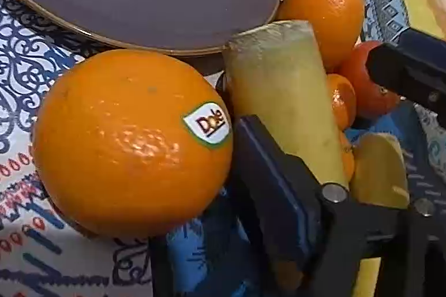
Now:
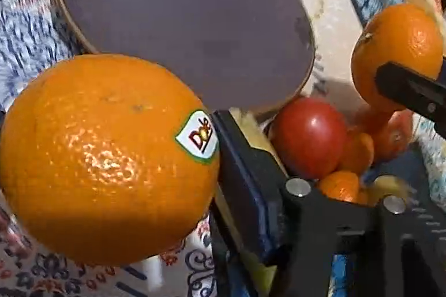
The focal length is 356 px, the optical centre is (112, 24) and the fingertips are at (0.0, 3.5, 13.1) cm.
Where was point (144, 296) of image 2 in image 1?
[56, 272]
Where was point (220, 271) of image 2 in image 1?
[158, 248]
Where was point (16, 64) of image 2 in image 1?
out of view
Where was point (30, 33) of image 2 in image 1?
out of view
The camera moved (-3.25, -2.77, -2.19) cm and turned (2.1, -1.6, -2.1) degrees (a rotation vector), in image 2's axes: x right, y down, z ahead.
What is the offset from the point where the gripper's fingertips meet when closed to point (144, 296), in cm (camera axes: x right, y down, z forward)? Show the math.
Same point in image 1: (56, 272)
Lens distortion: too large to triangulate
Depth by eye ≈ 11.5 cm
Right of the camera ≈ 1.3 cm
Down from the camera ≈ 11.3 cm
Offset = (right, down, depth) − fingertips = (1.3, 11.3, 11.5) − (0.0, 3.5, 13.1) = (1.3, 7.8, -1.6) cm
Is that point where the fingertips would close? no
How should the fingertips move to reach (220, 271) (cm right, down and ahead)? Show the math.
Same point in image 1: (158, 248)
Lens distortion: too large to triangulate
Depth by eye ≈ 12.8 cm
Right of the camera ≈ 4.9 cm
Down from the camera ≈ 11.3 cm
Offset = (right, down, depth) − fingertips = (4.9, 11.3, 12.8) − (0.0, 3.5, 13.1) = (4.9, 7.8, -0.3) cm
Is that point where the fingertips would close? no
